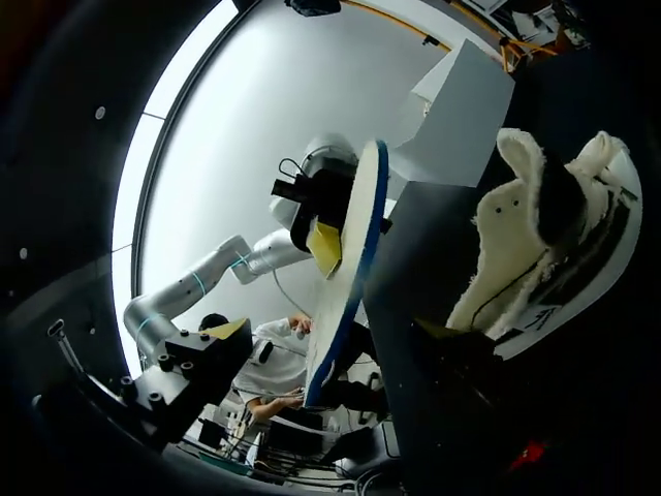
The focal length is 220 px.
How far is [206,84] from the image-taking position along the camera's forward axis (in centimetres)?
114.3

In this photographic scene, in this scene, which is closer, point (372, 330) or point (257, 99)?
point (372, 330)

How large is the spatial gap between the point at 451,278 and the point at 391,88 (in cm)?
149.6

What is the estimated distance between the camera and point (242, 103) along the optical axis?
1214 mm

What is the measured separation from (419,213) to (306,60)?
4.792 ft

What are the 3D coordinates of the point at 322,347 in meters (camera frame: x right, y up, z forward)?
(-0.005, -0.060, 0.119)

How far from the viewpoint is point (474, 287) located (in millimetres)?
172

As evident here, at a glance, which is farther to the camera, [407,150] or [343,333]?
[407,150]

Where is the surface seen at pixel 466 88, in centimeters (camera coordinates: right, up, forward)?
(23.0, 27.0, 24.4)

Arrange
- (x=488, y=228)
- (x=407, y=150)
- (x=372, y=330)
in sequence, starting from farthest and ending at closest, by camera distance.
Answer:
(x=372, y=330), (x=407, y=150), (x=488, y=228)

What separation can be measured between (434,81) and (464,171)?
0.35 metres

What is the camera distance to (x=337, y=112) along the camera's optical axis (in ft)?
4.11

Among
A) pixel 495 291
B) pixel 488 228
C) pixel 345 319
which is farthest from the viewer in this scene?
pixel 495 291

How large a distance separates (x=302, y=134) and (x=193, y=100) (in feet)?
3.30

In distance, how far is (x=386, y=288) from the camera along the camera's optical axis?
47.2 centimetres

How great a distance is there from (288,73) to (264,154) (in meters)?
0.64

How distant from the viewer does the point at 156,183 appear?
1.37 meters

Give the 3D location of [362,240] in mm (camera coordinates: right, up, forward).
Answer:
(13, 2, 91)

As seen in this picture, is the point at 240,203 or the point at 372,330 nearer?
the point at 372,330

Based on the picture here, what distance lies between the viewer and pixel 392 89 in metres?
1.20

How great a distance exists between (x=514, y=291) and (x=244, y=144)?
5.188 ft

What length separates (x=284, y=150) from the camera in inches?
52.12

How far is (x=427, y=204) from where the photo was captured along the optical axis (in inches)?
18.23
